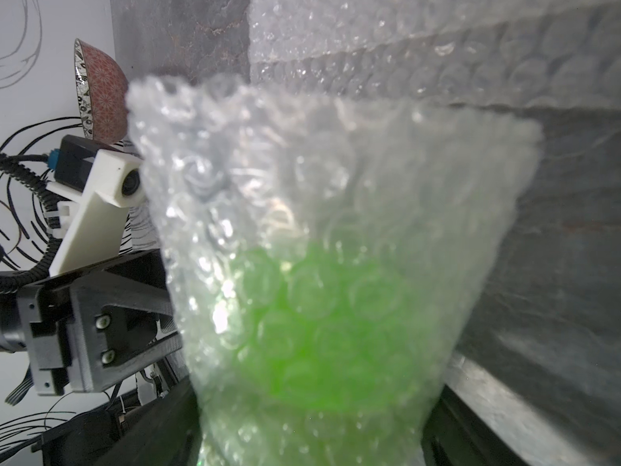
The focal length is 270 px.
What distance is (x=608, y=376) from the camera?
7.7cm

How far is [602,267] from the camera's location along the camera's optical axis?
74mm

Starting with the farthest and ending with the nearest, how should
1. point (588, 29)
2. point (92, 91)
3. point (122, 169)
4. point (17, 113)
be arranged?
1. point (17, 113)
2. point (92, 91)
3. point (122, 169)
4. point (588, 29)

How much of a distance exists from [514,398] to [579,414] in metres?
0.016

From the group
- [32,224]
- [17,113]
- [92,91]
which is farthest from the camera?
[32,224]

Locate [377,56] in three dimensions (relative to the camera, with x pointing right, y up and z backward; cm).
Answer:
(2.7, 6.6, -10.7)

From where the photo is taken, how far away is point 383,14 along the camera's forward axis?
0.102 m

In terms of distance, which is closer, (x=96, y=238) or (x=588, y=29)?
(x=588, y=29)

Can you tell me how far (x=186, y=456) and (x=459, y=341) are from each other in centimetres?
10.2

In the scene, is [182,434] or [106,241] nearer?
[182,434]

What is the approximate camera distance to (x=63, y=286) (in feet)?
0.501

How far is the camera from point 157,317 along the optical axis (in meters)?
0.174

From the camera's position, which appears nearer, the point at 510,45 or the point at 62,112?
the point at 510,45

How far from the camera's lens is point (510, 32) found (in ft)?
0.257

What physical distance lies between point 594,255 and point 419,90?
0.072 metres

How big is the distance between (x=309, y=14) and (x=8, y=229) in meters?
0.615

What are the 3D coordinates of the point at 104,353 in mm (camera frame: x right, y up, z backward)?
(-118, -64, -152)

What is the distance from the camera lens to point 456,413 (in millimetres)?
73

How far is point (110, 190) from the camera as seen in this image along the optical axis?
162 mm

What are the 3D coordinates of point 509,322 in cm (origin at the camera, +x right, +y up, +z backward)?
(6.8, -2.9, -9.2)

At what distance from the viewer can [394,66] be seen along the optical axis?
0.104 metres

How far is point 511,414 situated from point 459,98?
0.345 ft

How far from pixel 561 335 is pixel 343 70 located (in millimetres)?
122
